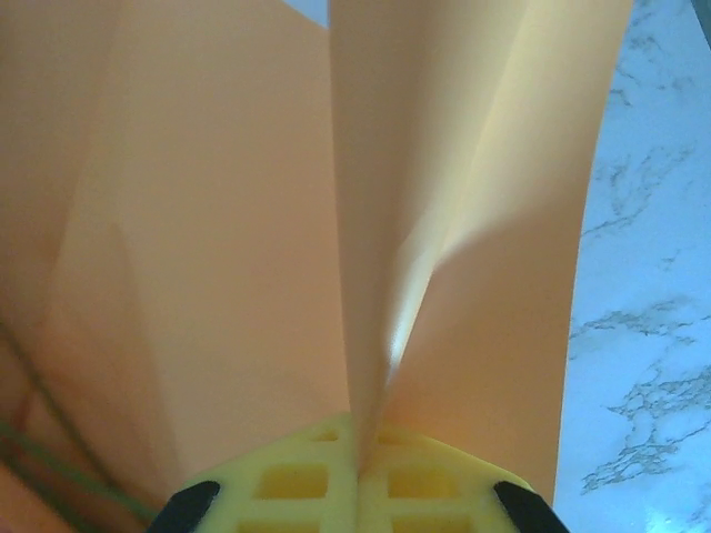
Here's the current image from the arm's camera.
Could you estimate how far point [98, 515] is from the camera in metres? Leave out the unit.
0.232
Estimate how far from the lens point [704, 398] is. Report lengths in metres. Leave out the unit.
0.274
What's the straight distance from point [52, 313] over to point [71, 332] in metres? Leave out the unit.
0.013
For the log: distance between point [98, 515] and point [511, 164] in metres? Leave out the unit.
0.286
How do point [649, 36] and point [109, 84] compare, which is closer to the camera?
point [109, 84]
Need depth of point [511, 164] from the camera. Report lengths in metres. Leave out the unit.
0.222
